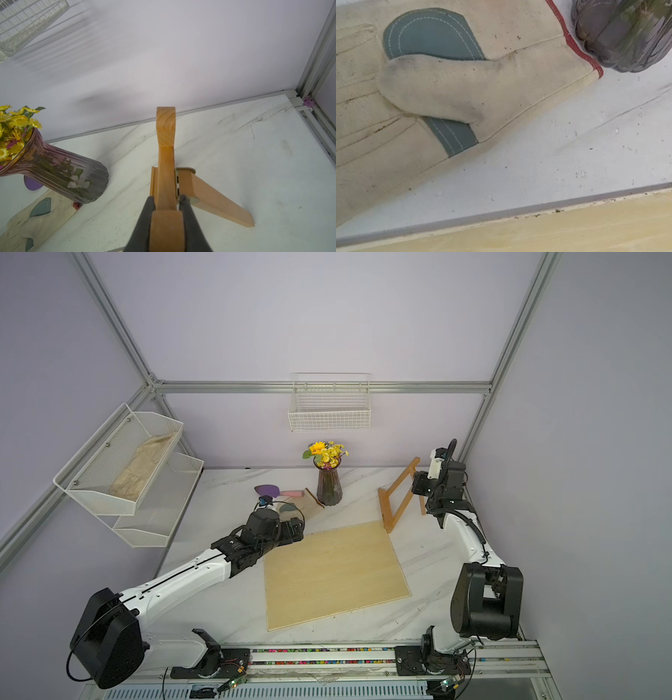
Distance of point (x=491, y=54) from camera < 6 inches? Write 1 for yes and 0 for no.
0

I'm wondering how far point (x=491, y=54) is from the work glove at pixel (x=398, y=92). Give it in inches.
3.1 inches

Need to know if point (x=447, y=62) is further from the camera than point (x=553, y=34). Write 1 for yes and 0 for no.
0

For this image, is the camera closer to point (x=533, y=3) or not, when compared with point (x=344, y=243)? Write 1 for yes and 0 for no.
0

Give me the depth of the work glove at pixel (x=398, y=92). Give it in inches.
9.8 inches

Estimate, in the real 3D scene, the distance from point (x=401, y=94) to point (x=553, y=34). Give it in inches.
5.4 inches

